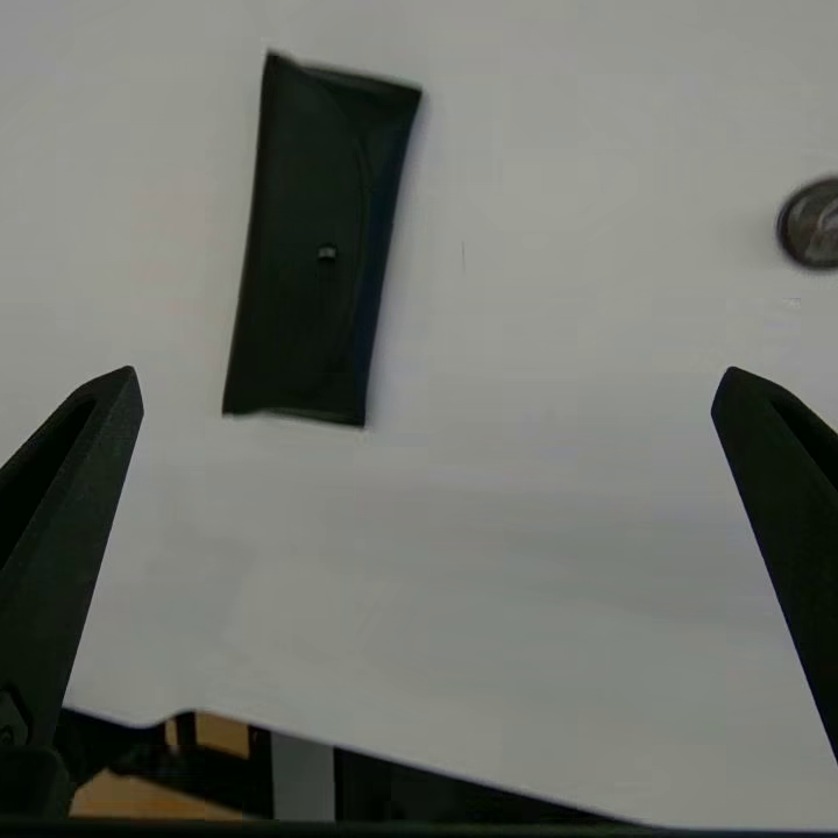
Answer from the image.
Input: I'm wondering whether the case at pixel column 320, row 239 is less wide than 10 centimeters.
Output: Yes.
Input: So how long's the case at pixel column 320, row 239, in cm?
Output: 16.6 centimeters.
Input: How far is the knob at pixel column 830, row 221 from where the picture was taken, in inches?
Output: 11.4 inches.
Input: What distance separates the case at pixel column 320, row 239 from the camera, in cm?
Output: 35.1 centimeters.
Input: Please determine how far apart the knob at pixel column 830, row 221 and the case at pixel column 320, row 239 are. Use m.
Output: 0.210 meters.
